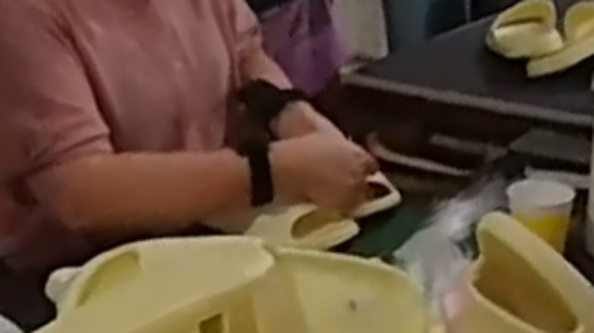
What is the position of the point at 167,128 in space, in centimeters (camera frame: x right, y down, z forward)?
(-16.4, -4.8, 147.4)

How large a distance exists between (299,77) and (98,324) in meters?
1.45

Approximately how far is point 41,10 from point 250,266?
2.427 feet

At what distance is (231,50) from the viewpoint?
161.8 centimetres

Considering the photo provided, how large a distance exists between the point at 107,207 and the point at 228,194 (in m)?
0.14

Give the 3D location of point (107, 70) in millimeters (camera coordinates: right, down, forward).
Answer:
(-227, -116, 1398)

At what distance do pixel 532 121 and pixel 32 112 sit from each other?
2.173 ft

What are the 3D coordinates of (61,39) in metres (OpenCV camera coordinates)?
(-0.269, -0.146, 1.335)

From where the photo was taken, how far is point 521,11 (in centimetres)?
183.2

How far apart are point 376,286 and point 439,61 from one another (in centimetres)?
145.9

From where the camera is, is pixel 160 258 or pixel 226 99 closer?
pixel 160 258

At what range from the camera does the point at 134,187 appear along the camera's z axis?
4.256 feet

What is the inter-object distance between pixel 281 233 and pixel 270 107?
0.980ft

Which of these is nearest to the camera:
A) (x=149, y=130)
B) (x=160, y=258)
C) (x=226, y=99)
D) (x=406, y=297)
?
(x=160, y=258)

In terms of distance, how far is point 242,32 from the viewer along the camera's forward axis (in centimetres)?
165.6

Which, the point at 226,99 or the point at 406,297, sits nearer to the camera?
the point at 406,297

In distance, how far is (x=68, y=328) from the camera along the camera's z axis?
0.71 m

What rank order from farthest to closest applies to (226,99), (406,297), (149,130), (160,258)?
(226,99) → (149,130) → (406,297) → (160,258)

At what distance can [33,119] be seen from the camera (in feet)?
4.27

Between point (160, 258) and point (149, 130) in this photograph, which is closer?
point (160, 258)

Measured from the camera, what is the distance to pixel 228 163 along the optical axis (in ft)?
4.30

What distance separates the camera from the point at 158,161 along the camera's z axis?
1.29 metres

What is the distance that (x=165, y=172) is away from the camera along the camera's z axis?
1296 mm
